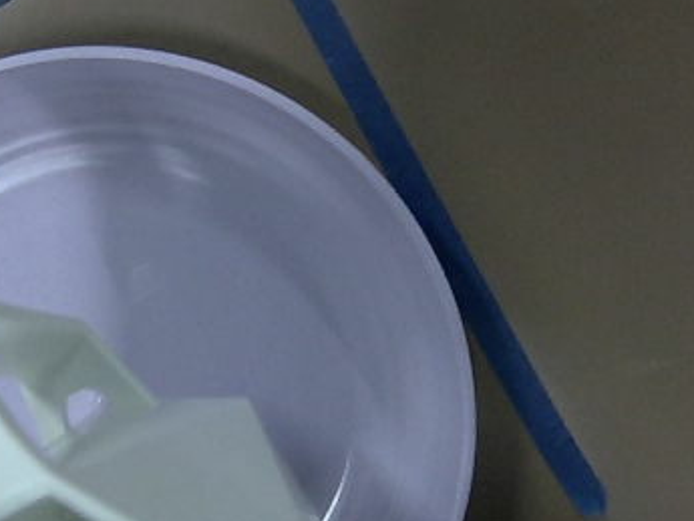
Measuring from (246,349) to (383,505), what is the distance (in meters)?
0.06

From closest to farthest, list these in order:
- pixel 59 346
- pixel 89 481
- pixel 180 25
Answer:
1. pixel 89 481
2. pixel 59 346
3. pixel 180 25

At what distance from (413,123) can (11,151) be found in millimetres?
113

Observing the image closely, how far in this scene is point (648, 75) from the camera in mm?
267

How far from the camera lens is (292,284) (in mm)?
264

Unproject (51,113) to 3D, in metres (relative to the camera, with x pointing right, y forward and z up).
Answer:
(-0.081, 0.252, 0.041)

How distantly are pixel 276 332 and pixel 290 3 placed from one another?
0.09m

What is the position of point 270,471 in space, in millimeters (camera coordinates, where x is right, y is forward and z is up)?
(-15, 177, -41)

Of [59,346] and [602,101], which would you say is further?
[602,101]

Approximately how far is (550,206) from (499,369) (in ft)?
0.16

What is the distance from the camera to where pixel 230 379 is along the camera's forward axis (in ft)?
0.87

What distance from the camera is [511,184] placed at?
0.878 ft

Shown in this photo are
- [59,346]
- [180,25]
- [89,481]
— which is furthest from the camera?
[180,25]

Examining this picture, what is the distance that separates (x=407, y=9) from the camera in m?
0.26

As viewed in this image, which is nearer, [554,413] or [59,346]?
[59,346]

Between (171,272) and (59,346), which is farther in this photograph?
(171,272)

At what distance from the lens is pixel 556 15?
265 mm

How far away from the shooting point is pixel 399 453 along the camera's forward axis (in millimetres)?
262

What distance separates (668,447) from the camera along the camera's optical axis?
274mm

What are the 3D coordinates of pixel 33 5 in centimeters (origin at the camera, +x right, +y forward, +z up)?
(-8.9, 26.0, 7.2)

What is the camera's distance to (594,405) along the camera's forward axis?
27.3 cm

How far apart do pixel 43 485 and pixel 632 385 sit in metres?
0.18

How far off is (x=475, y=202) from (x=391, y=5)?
0.06 metres
